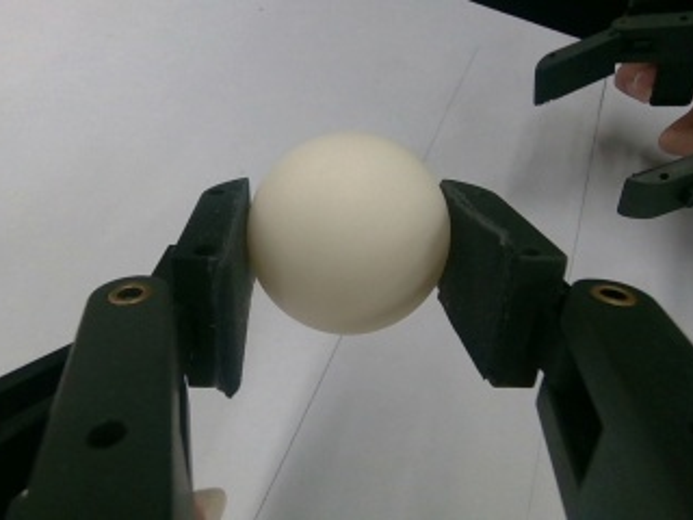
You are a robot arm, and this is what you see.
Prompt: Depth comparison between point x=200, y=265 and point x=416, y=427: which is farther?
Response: Of point x=200, y=265 and point x=416, y=427, the more distant from the viewpoint is point x=416, y=427.

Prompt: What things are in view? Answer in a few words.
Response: Cream ball, dark grippers, fingers, white surface

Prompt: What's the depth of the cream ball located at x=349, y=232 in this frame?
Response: The range from the camera to the cream ball located at x=349, y=232 is 83 millimeters.

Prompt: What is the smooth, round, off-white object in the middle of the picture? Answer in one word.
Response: Ball

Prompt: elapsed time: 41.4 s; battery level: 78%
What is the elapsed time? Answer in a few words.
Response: 41.4 s

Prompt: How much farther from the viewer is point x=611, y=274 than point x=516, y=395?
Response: Taking point x=516, y=395 as the reference, point x=611, y=274 is farther away by 48 millimeters.

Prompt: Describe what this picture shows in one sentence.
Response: A dark gripper holds a cream ball between its two jaws above a white surface, with part of another dark gripper and some fingers at the upper right.

